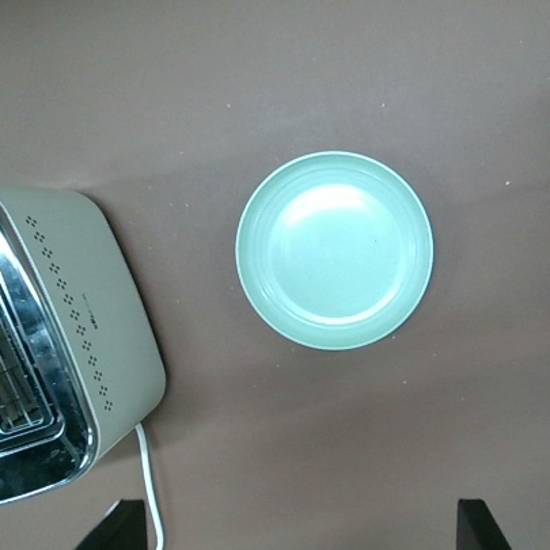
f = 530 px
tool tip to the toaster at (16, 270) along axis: 22.2 cm.
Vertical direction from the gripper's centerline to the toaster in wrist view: Up.
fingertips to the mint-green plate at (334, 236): 40.4 cm.
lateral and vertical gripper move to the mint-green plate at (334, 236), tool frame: 0.7 cm to the right, 10.5 cm up.
